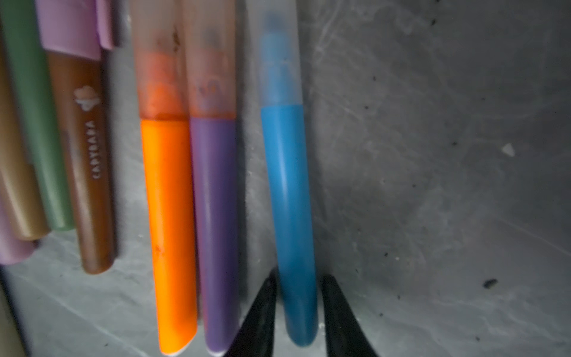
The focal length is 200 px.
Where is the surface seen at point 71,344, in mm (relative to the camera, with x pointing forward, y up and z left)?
(104, -83, 118)

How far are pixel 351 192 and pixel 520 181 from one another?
71 mm

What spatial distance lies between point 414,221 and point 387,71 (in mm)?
59

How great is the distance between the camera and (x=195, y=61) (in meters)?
0.063

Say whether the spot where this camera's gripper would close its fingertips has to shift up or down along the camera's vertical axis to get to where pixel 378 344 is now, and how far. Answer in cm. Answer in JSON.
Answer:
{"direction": "down", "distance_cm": 3.4}

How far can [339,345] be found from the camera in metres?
0.063

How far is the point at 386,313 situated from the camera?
0.100 meters

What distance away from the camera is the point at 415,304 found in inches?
3.88

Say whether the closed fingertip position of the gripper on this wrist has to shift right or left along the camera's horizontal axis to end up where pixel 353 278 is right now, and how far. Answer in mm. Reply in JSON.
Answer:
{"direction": "right", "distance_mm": 27}

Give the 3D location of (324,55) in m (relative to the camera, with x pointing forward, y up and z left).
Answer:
(0.072, 0.039, -0.009)

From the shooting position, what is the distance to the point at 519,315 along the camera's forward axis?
0.330 feet

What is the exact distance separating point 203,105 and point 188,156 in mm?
18

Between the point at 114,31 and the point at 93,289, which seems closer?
the point at 114,31

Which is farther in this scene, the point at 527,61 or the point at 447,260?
the point at 447,260

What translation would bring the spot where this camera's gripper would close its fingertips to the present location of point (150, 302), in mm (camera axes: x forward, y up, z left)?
(4, -9, 72)

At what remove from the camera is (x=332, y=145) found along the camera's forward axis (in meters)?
0.079

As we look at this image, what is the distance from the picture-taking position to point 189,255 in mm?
81

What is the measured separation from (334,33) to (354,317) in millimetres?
93

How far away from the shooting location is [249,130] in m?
0.078

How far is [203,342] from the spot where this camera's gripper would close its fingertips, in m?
0.060

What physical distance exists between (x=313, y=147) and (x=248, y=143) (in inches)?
1.02

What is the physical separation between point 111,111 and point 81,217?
0.040m

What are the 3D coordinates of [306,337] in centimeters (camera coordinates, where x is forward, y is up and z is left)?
(8.6, -6.6, -0.3)

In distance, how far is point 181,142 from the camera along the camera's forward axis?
0.069 m
